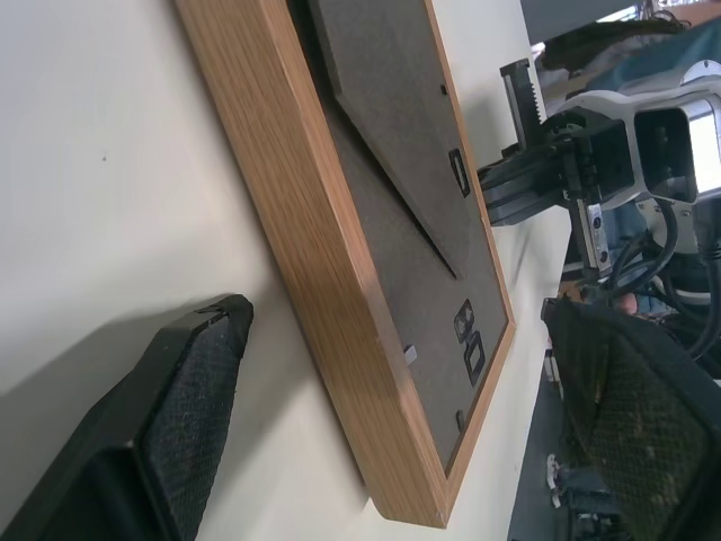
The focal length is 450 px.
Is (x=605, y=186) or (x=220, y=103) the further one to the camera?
(x=605, y=186)

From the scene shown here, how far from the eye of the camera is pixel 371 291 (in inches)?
3.95

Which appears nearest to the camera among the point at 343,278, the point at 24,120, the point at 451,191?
the point at 24,120

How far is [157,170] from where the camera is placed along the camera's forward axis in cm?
8.8

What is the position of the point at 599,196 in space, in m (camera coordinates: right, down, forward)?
(0.118, -0.037, 0.217)

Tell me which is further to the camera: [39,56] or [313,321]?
[313,321]

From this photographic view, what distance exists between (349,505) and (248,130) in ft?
0.34

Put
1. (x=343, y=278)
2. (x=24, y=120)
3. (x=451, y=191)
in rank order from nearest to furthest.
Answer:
(x=24, y=120) < (x=343, y=278) < (x=451, y=191)

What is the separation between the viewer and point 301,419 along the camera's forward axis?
11.3 centimetres

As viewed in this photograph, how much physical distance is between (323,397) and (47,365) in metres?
0.07

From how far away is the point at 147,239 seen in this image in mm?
85

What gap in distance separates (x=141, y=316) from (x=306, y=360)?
1.79 inches

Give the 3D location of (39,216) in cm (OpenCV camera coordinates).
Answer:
(-5.2, -0.9, 7.1)

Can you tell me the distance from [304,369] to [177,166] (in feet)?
0.19

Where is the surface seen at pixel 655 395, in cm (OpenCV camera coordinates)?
(4.3, 1.8, 6.5)

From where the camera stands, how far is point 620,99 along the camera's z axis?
219mm

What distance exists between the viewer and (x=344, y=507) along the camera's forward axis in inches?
4.82

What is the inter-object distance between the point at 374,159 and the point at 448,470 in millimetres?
90

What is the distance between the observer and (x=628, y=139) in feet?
0.69

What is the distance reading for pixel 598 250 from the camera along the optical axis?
0.778 feet

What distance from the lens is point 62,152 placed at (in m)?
0.07

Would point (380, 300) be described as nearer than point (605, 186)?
Yes

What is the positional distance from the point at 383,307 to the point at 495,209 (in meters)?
0.15
